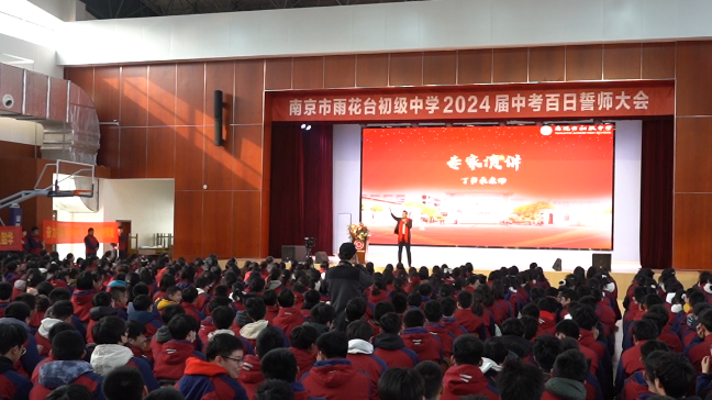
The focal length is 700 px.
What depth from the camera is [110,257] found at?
1185 cm

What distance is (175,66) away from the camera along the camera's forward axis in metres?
17.3

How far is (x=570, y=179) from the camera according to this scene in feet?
49.7

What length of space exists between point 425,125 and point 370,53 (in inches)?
84.0

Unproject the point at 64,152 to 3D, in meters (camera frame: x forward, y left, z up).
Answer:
(17.00, 6.74, 1.10)

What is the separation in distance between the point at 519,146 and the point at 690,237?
13.8ft

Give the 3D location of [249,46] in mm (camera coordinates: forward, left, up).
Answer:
(16496, 2403, 3524)

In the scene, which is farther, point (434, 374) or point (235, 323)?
point (235, 323)

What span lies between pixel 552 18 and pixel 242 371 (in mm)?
12642

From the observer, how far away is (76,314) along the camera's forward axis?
228 inches

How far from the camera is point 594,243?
15.0 metres

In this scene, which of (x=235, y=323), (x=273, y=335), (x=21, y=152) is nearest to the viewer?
(x=273, y=335)

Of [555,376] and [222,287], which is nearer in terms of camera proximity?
[555,376]

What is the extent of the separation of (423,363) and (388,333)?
4.25ft

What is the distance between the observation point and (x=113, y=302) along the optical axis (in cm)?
598

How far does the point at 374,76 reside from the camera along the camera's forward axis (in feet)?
51.2

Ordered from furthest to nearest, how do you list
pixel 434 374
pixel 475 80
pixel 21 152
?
pixel 21 152
pixel 475 80
pixel 434 374

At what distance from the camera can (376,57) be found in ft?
51.2

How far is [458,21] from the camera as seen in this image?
14.8m

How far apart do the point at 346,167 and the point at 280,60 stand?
3.22 m

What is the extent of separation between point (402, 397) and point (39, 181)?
52.9 ft

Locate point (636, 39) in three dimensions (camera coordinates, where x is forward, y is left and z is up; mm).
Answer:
(13636, -5646, 3239)

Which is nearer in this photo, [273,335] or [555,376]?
[555,376]
